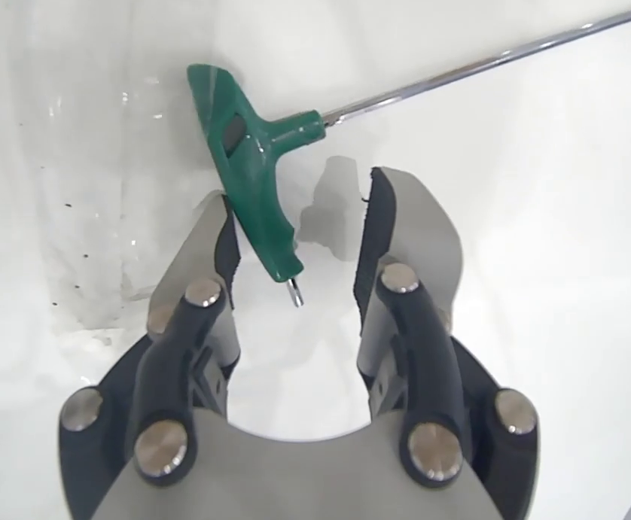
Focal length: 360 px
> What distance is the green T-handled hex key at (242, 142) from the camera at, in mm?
That's 105 millimetres.
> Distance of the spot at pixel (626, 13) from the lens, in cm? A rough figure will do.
The spot at pixel (626, 13) sits about 12 centimetres away.
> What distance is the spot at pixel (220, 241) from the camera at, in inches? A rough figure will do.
The spot at pixel (220, 241) sits about 4 inches away.
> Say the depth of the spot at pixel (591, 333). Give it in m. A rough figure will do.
It's about 0.19 metres away.
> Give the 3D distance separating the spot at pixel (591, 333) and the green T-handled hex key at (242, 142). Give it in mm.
Estimated: 207 millimetres.
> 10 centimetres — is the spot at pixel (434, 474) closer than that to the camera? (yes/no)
Yes.
